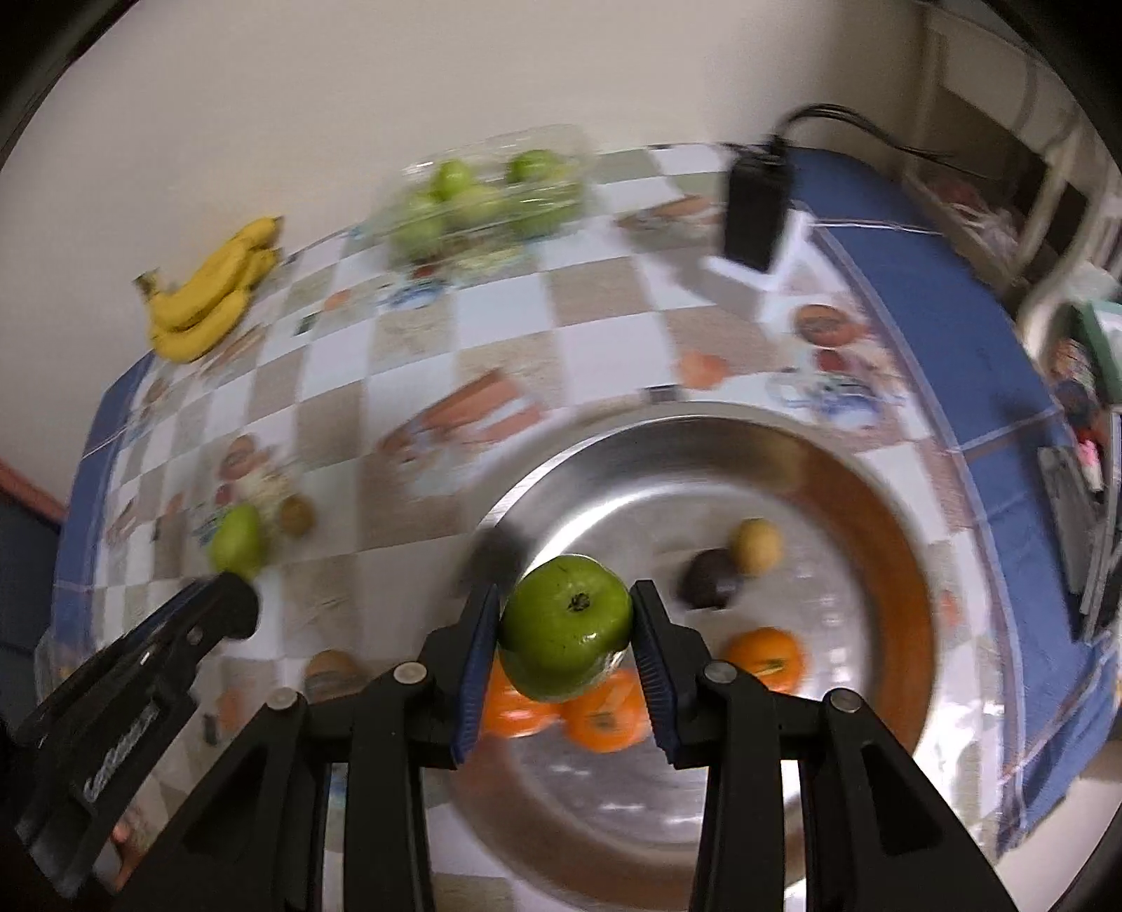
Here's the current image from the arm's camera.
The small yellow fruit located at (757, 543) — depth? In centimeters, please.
16.9
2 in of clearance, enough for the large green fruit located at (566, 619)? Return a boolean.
true
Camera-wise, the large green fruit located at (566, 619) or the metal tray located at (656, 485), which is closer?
large green fruit
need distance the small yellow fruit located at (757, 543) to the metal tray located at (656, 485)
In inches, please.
2.2
